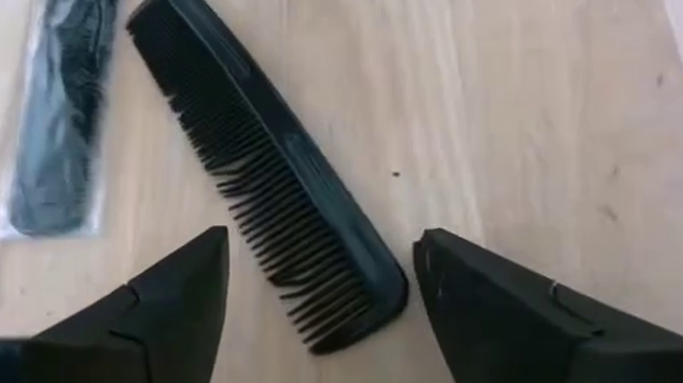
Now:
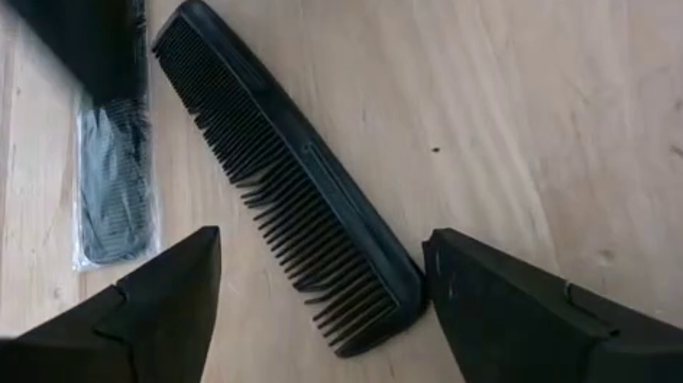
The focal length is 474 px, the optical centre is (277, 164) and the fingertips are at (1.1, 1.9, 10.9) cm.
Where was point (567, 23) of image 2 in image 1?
[533, 79]
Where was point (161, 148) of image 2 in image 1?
[115, 124]
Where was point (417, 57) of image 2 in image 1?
[392, 82]
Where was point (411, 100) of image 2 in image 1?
[380, 122]
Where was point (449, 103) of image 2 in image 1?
[415, 132]
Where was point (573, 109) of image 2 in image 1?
[525, 159]
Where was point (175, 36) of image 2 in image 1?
[154, 15]
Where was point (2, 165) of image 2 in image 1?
out of view
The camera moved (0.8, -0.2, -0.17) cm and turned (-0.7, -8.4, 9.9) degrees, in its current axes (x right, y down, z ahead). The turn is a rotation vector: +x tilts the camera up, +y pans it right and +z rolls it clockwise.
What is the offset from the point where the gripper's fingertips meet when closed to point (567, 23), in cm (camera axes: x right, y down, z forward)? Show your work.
In image 1: (533, 79)
Lens distortion: small
Corrected for the turn = (533, 79) rotated by (0.7, 8.4, -9.9) degrees = (610, 11)
Disparity in x = 610 − 567 = 43 px
Pixels from centre = 610 − 277 = 333 px
Depth = (focal length × move right − pixels from centre × move ahead) / disparity = (474 × 0.8 − 333 × (-0.17)) / 43 = (379.2 − (-56.61)) / 43 = 435.81 / 43 = 10.1 cm
Right of the camera = (x − centre x) × depth / focal length = (567 − 277) × 10.1 / 474 = 6.2 cm
Down from the camera = (y − centre y) × depth / focal length = (23 − 164) × 10.1 / 474 = -3.0 cm
Offset = (right, down, depth) − fingertips = (6.2, -3.0, 10.1) − (1.1, 1.9, 10.9) = (5.1, -4.9, -0.8) cm
Between the fingers? no
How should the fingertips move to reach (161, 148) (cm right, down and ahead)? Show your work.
In image 1: (115, 124)
Lens distortion: small
Corrected for the turn = (115, 124) rotated by (0.7, 8.4, -9.9) degrees = (184, 141)
Disparity in x = 184 − 161 = 23 px
Pixels from centre = 184 − 277 = -93 px
Depth = (focal length × move right − pixels from centre × move ahead) / disparity = (474 × 0.8 − (-93) × (-0.17)) / 23 = (379.2 − 15.81) / 23 = 363.39 / 23 = 15.8 cm
Right of the camera = (x − centre x) × depth / focal length = (161 − 277) × 15.8 / 474 = -3.9 cm
Down from the camera = (y − centre y) × depth / focal length = (148 − 164) × 15.8 / 474 = -0.5 cm
Offset = (right, down, depth) − fingertips = (-3.9, -0.5, 15.8) − (1.1, 1.9, 10.9) = (-5.0, -2.4, 4.9) cm
Between the fingers? no
